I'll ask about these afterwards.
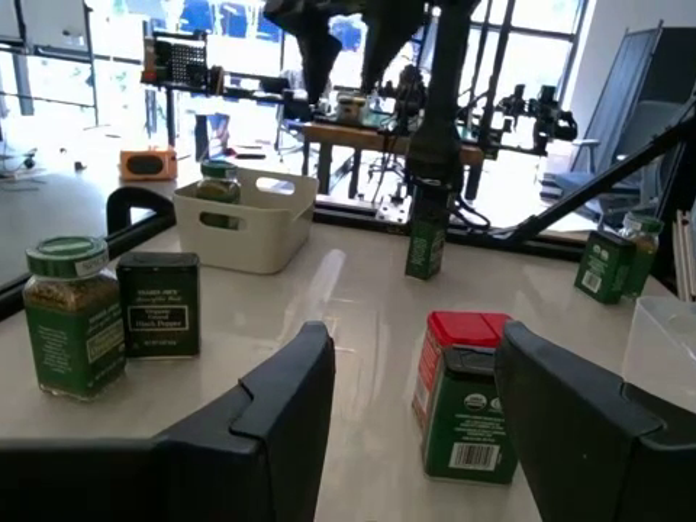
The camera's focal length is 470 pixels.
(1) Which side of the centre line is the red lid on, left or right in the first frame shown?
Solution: Right
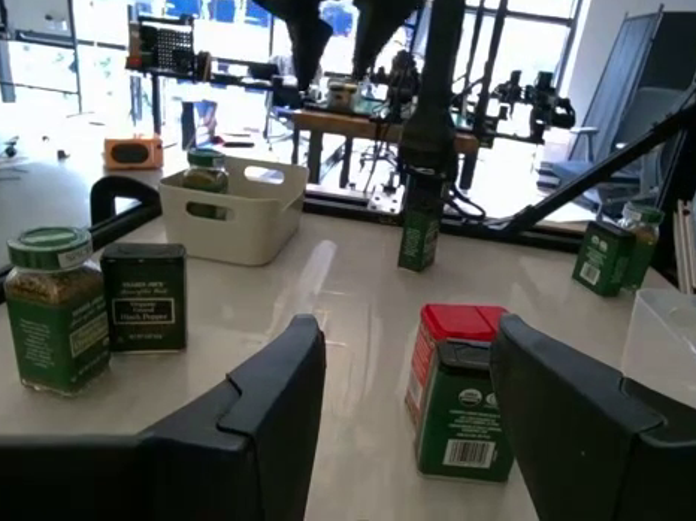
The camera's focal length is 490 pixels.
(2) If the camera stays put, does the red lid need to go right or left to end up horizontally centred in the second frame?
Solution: Left
